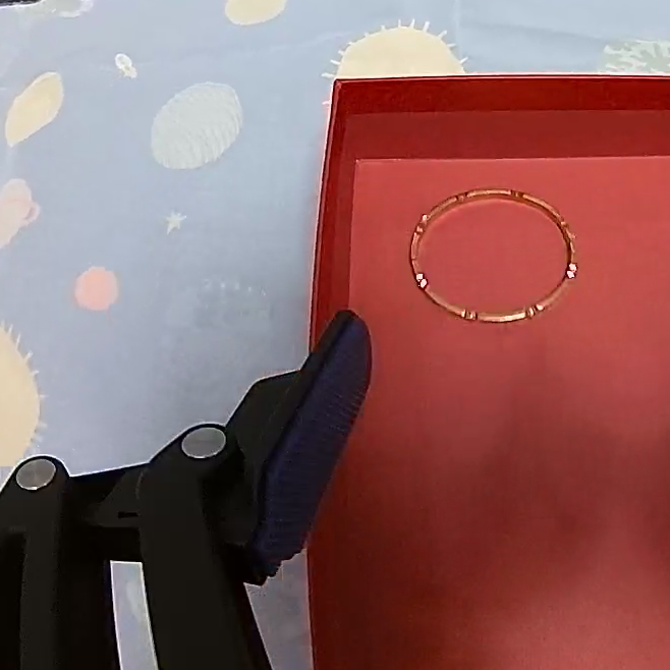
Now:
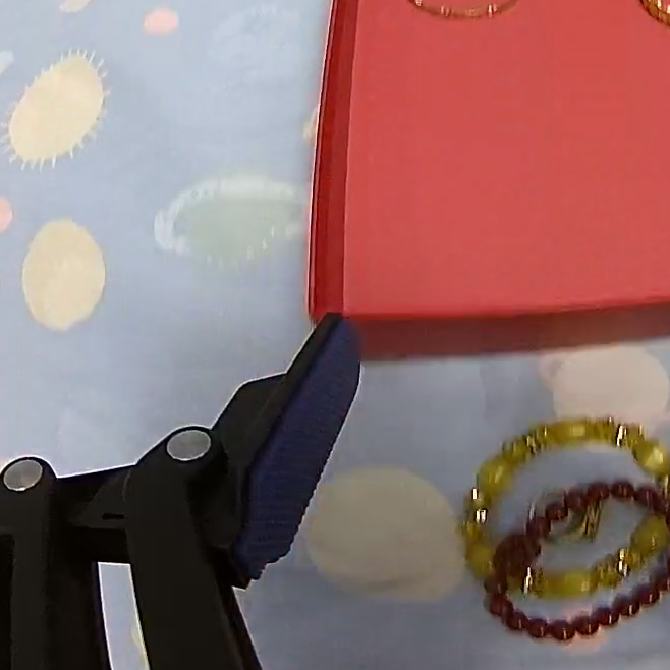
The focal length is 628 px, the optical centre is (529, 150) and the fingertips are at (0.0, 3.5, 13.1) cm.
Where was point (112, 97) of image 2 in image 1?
[49, 405]
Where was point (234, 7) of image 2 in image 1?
[185, 278]
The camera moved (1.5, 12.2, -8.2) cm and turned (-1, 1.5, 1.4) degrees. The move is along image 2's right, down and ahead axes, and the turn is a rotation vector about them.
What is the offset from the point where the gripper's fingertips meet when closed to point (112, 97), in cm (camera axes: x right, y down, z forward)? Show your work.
Match in image 1: (49, 405)
Lens distortion: too large to triangulate
Estimated depth ≈ 25.1 cm
Right of the camera ≈ -19.9 cm
Down from the camera ≈ -2.6 cm
From the fingertips = (right, down, depth) - fingertips = (-19.9, -2.6, 25.1) - (0.0, 3.5, 13.1) = (-19.9, -6.1, 12.0) cm
Between the fingers? no
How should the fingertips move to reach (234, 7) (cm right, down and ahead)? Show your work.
Match in image 1: (185, 278)
Lens distortion: too large to triangulate
Estimated depth ≈ 29.2 cm
Right of the camera ≈ -15.2 cm
Down from the camera ≈ -7.4 cm
From the fingertips = (right, down, depth) - fingertips = (-15.2, -7.4, 29.2) - (0.0, 3.5, 13.1) = (-15.2, -10.9, 16.1) cm
Between the fingers? no
